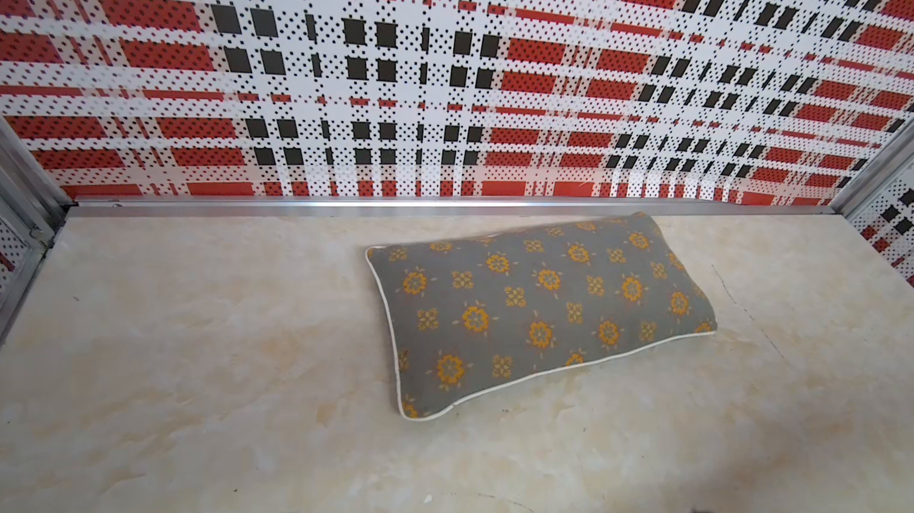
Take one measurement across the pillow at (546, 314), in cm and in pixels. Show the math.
Real size ≈ 15.0 cm
Edge pixels: (527, 228), (558, 369)
Apparent size = √((558 − 527)² + (369 − 228)²) = 144 px
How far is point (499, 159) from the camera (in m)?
0.552
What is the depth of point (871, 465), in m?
0.420
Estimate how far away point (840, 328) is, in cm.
53.9
